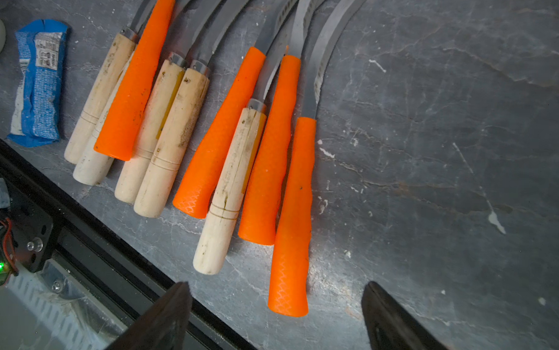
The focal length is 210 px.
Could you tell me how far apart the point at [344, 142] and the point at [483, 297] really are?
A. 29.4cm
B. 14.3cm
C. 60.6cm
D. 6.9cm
B.
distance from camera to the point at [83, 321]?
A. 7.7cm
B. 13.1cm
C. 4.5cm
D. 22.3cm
D.
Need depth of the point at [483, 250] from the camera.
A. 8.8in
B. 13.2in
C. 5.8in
C.
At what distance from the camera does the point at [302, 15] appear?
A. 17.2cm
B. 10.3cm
A.
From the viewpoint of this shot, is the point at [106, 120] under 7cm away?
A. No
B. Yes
A.
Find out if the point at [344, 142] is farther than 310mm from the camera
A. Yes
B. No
B.
